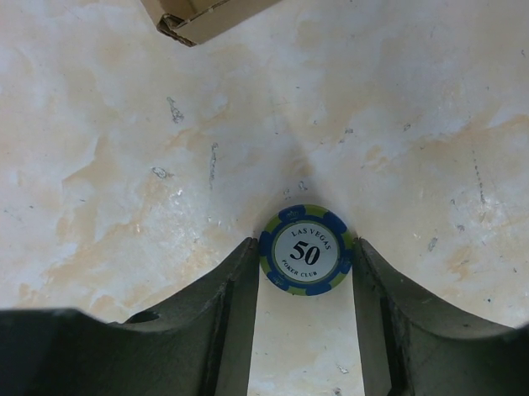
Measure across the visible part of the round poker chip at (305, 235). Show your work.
True size ~ 3.9 cm
Edges: (305, 204), (305, 294)
Size in pixels = 294 - 204 = 90 px
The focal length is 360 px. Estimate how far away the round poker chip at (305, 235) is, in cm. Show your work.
Distance from the camera = focal length * true size / size in pixels = 360 * 3.9 / 90 = 15.6 cm
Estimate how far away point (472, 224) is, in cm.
14.8
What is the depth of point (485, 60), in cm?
13.2
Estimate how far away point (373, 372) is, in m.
0.096
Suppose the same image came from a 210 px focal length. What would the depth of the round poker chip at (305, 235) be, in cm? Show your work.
Distance from the camera = focal length * true size / size in pixels = 210 * 3.9 / 90 = 9.1 cm
